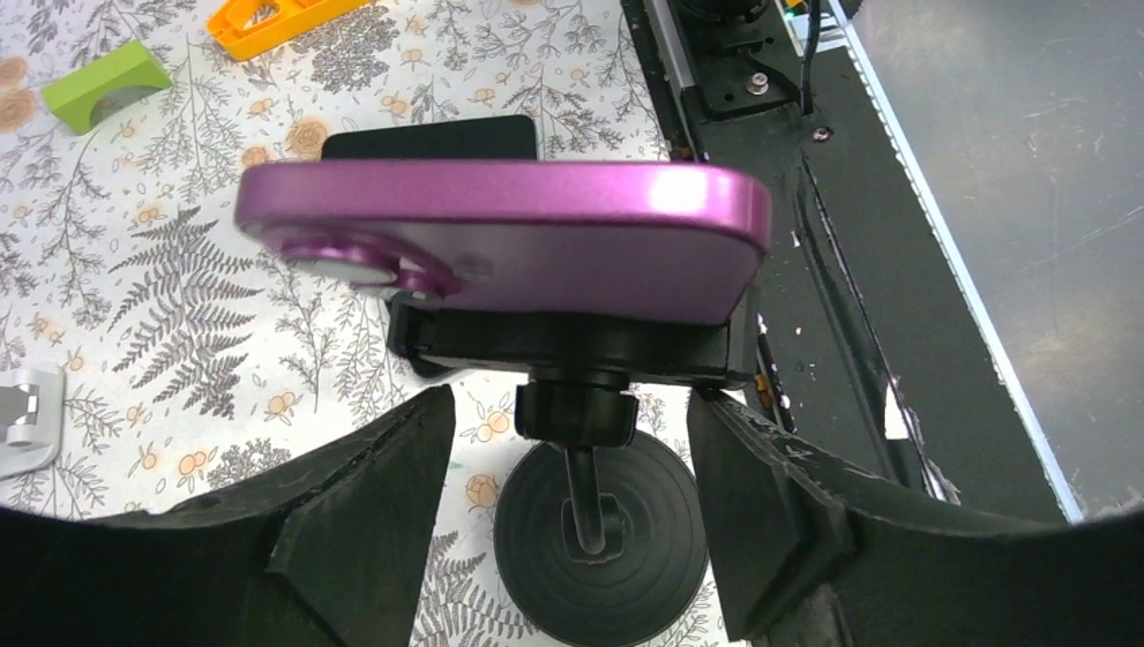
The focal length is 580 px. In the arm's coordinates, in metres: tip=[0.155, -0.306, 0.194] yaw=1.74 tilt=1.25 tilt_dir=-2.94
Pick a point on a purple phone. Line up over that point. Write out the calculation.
Purple phone: at (613, 239)
Where the gripper would land: (566, 402)
Offset right in the image ≈ 0.014 m
Offset up in the image ≈ -0.003 m
Image right, in the arm's axes = (cos(yaw), sin(yaw)) = (cos(1.74), sin(1.74)) = (-0.168, 0.986)
Image up, in the arm's axes = (-sin(yaw), cos(yaw)) = (-0.986, -0.168)
Move = offset right × image right + offset up × image up = 0.014 × (-0.168, 0.986) + (-0.003) × (-0.986, -0.168) = (0.001, 0.014) m
Goal = tip + move = (0.155, -0.306) + (0.001, 0.014) = (0.156, -0.292) m
Length of the move = √(0.001² + 0.014²) = 0.014 m
Already lined up (within 0.02 m)? 0.014 < 0.02, so yes
